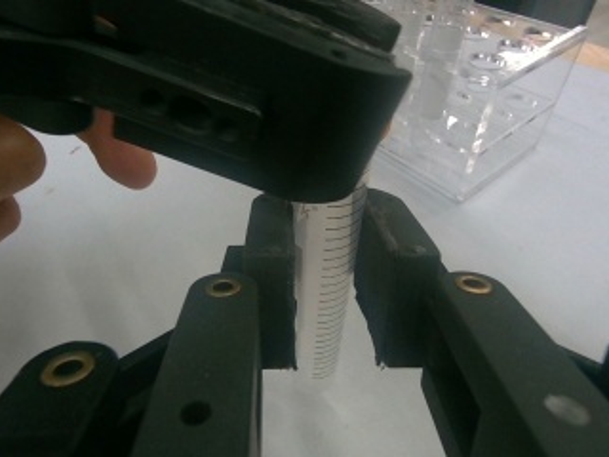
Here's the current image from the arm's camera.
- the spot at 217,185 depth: 244mm.
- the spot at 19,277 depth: 198mm.
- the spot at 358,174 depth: 71mm.
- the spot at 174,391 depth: 50mm.
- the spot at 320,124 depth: 62mm.
